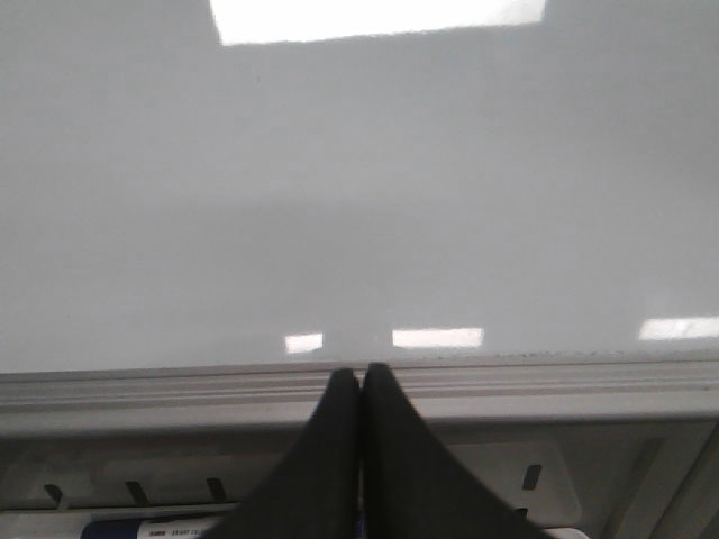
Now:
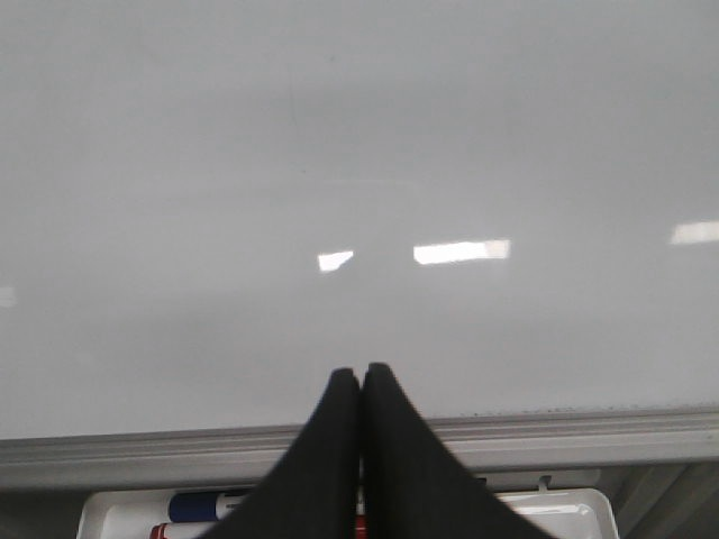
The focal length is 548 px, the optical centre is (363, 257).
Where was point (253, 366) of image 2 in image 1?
[187, 303]
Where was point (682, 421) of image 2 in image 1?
[673, 369]
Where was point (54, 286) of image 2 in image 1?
out of view
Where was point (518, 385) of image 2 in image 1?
[489, 331]
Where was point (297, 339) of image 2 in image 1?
[241, 274]
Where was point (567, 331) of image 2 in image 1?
[543, 274]
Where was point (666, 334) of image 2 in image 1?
[649, 280]
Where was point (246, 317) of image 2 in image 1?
[185, 249]
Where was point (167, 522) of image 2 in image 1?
out of view
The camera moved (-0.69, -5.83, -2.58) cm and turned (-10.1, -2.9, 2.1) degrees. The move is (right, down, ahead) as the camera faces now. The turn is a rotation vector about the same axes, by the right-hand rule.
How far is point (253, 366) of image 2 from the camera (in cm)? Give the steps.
Same point in image 1: (187, 303)
Lens distortion: small
With the camera's turn undone = (187, 303) rotated by (10.1, 2.9, -2.1) degrees = (217, 212)
Shift in y = 212 - 366 = -154 px
Pixels from centre = 212 - 257 = -45 px
Depth = (focal length * move down - pixels from centre * move ahead) / shift = (548 * (-5.83) - (-45) * (-2.58)) / (-154) = (-3194.84 - 116.1) / (-154) = -3310.94 / (-154) = 21.5 cm
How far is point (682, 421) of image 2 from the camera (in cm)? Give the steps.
Same point in image 1: (673, 369)
Lens distortion: small
With the camera's turn undone = (673, 369) rotated by (10.1, 2.9, -2.1) degrees = (707, 261)
Shift in y = 261 - 421 = -160 px
Pixels from centre = 261 - 257 = 4 px
Depth = (focal length * move down - pixels from centre * move ahead) / shift = (548 * (-5.83) - 4 * (-2.58)) / (-160) = (-3194.84 - (-10.32)) / (-160) = -3184.52 / (-160) = 19.9 cm
